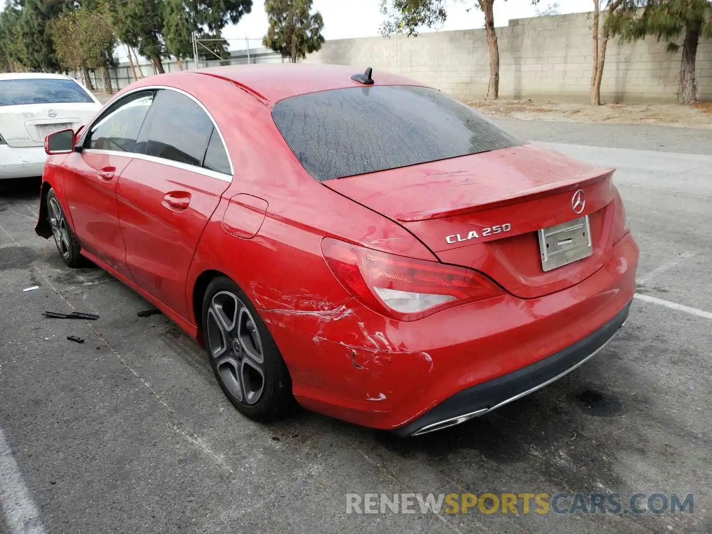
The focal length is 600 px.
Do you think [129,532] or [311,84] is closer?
[129,532]

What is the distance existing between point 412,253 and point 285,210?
2.09 feet

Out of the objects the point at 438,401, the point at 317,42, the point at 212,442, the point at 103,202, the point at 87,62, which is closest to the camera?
the point at 438,401

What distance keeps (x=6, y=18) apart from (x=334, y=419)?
3298 inches

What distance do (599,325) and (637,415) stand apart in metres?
0.64

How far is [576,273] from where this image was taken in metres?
2.49

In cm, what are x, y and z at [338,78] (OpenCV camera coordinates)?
(-10, -104, 331)

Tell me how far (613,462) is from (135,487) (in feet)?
6.61

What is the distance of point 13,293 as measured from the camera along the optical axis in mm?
4746

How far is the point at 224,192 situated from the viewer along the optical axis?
2.81 m

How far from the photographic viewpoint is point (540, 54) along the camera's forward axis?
22.8 metres

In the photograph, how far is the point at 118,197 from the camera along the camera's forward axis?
3.75 meters

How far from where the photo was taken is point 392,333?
6.97 feet

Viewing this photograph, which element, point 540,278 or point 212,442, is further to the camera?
point 212,442

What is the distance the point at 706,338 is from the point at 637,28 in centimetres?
1566

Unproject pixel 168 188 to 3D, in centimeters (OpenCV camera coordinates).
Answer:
(-101, -42, 322)

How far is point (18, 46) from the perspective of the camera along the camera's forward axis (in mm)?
61844

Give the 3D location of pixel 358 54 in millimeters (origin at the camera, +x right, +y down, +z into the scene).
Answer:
(104, -11053, 31172)

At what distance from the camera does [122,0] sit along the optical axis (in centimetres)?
4038

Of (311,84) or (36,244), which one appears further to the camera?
(36,244)

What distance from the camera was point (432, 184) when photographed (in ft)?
7.98

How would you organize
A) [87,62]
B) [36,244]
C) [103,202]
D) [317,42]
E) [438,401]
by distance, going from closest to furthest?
1. [438,401]
2. [103,202]
3. [36,244]
4. [317,42]
5. [87,62]

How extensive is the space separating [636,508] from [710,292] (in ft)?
8.37
